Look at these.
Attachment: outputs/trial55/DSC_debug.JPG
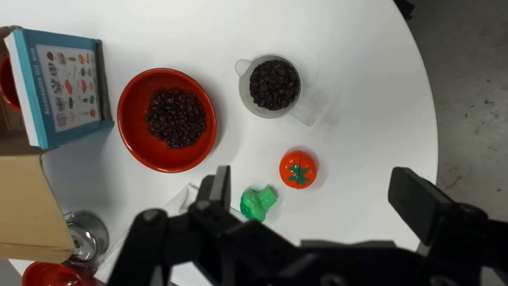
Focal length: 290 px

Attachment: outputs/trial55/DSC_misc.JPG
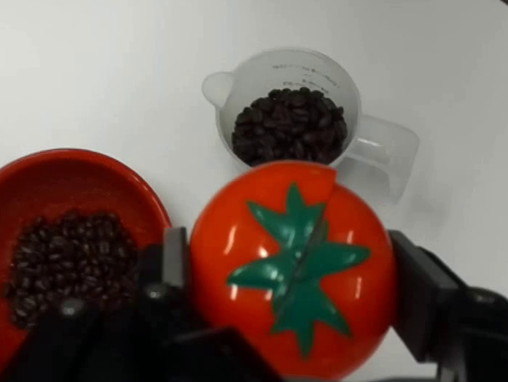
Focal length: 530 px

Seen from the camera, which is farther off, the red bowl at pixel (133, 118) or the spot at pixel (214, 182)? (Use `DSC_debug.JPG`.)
The red bowl at pixel (133, 118).

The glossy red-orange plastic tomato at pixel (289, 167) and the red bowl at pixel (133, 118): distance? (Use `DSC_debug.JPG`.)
27.0 centimetres.

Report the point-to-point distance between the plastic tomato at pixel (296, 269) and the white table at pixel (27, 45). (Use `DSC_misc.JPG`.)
40.1 centimetres.

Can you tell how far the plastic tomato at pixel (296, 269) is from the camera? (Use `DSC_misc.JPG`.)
13.3 centimetres.

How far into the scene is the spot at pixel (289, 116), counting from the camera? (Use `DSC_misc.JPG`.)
35.2 centimetres.

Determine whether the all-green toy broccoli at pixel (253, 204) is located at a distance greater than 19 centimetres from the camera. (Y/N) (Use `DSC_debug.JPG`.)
Y.

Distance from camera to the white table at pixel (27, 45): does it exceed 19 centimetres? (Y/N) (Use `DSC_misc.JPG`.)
Y.

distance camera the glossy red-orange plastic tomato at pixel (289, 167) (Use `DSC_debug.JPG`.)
43.9 centimetres.

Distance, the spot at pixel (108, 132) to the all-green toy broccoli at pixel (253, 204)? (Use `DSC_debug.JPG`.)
29.9 centimetres.

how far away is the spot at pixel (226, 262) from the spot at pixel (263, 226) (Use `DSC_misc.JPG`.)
1.3 centimetres.

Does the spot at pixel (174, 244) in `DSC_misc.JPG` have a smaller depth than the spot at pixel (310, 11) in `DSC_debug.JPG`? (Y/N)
Y.

